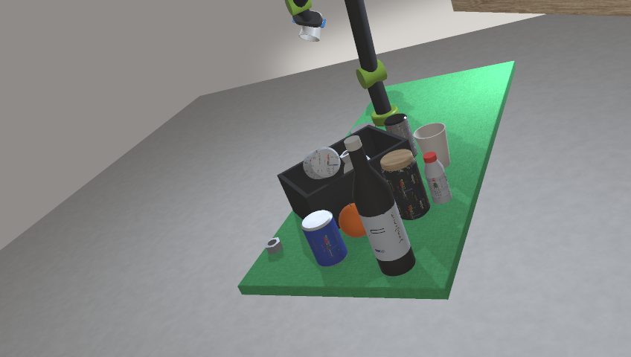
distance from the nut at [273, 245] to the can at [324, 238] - 0.7 ft
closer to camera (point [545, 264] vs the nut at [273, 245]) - The nut at [273, 245]
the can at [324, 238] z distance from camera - 3.8 ft
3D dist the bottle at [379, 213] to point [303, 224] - 0.7 ft
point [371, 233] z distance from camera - 3.4 ft
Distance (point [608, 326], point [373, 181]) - 4.6 ft
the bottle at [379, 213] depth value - 3.3 ft
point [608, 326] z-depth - 6.3 ft
